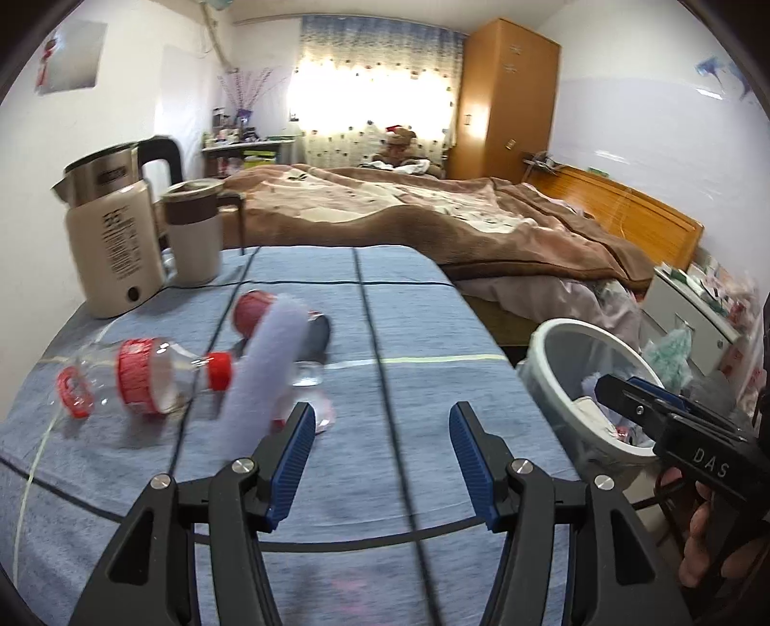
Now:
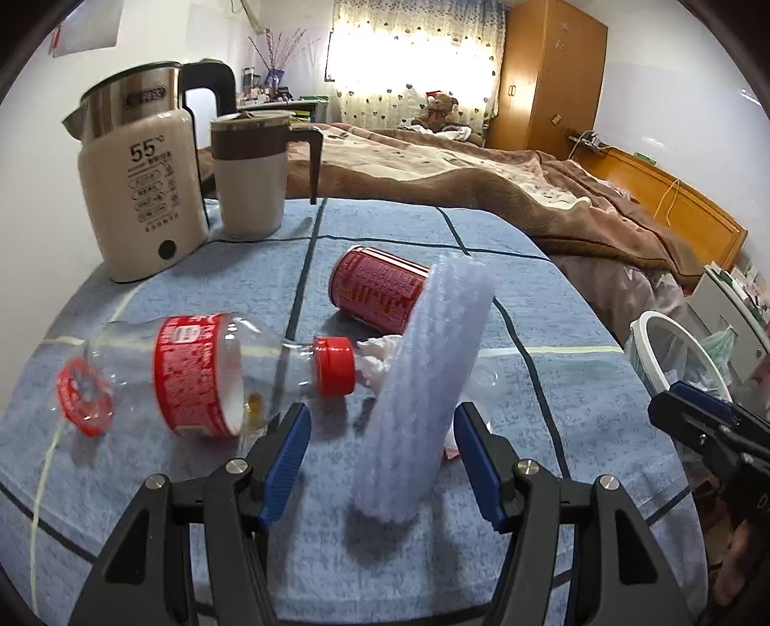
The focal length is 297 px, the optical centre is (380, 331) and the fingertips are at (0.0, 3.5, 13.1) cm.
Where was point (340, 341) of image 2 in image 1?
[223, 357]
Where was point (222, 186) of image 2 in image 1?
[173, 243]
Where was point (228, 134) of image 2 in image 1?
[174, 204]
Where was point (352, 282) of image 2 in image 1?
[244, 318]
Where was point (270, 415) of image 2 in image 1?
[187, 404]
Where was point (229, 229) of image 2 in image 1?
[180, 277]
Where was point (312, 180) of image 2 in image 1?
[240, 235]
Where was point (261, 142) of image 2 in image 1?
[199, 209]
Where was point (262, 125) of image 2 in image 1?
[199, 196]
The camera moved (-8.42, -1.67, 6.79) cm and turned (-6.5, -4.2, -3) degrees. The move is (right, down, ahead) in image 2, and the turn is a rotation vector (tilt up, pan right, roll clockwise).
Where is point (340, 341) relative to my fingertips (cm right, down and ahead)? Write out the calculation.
In image 1: (223, 357)
Lens distortion: too large to triangulate
Depth ≈ 13.9 cm
Right of the camera = (x - centre x) * depth / focal length = (340 - 380) * 13.9 / 297 = -1.9 cm
Down from the camera = (y - centre y) * depth / focal length = (341 - 331) * 13.9 / 297 = 0.5 cm
Offset = (right, down, depth) - fingertips = (-1.9, 0.5, 13.9) - (0.0, 3.5, 13.1) = (-1.9, -3.0, 0.8) cm
Between the fingers? no
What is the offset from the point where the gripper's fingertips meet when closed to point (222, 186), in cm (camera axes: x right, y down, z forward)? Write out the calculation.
In image 1: (173, 243)
Lens distortion: too large to triangulate
Depth ≈ 24.2 cm
Right of the camera ≈ -16.0 cm
Down from the camera ≈ -14.6 cm
Offset = (right, down, depth) - fingertips = (-16.0, -14.6, 24.2) - (0.0, 3.5, 13.1) = (-16.0, -18.1, 11.1) cm
Between the fingers? no
